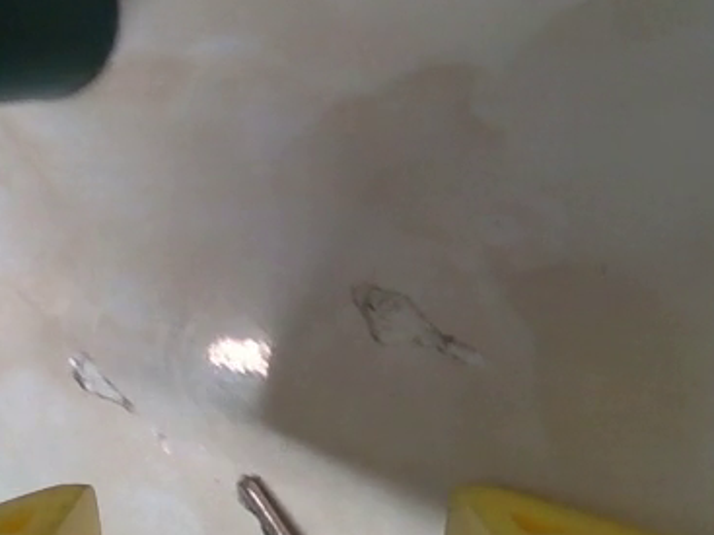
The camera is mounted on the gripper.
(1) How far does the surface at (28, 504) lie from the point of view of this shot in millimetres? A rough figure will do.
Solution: 82 mm.
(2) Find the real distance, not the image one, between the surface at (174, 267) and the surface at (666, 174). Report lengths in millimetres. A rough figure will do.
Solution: 62 mm.
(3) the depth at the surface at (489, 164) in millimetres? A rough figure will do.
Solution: 84 mm.
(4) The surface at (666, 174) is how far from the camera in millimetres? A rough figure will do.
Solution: 78 mm.
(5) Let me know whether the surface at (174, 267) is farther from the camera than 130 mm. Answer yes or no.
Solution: No.
